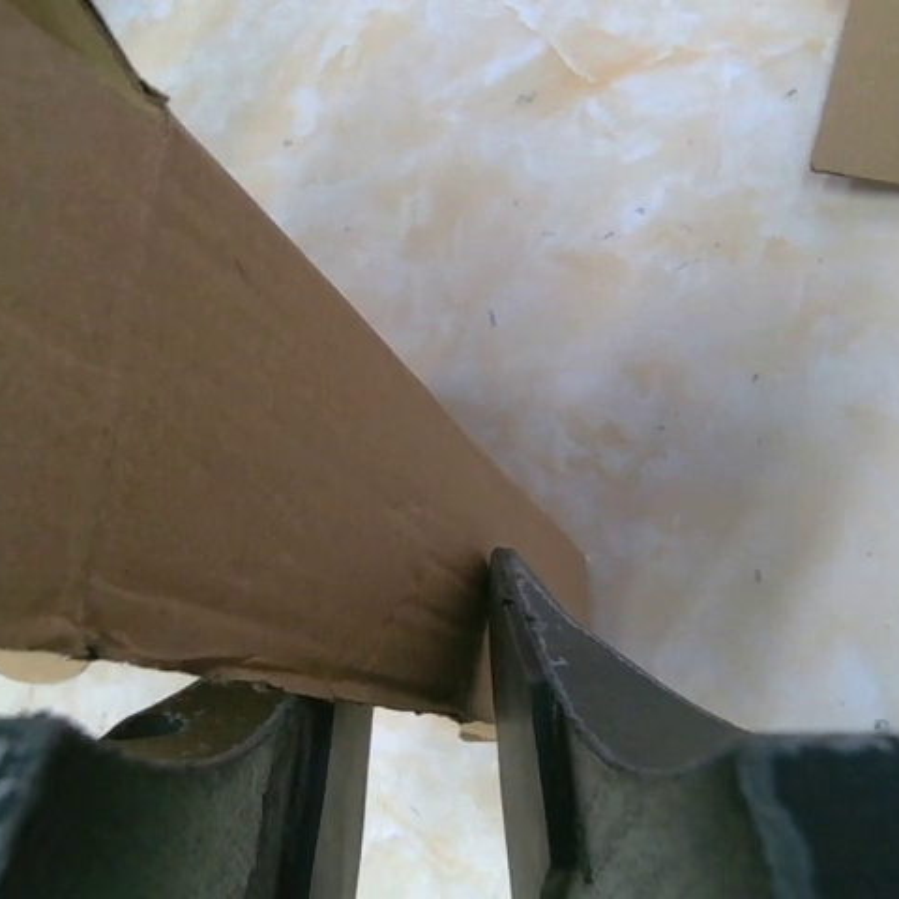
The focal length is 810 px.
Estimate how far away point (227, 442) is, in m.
0.083
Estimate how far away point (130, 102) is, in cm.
7.0
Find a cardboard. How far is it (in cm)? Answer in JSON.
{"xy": [49, 429], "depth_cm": 6.3}
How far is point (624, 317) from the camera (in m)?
0.242
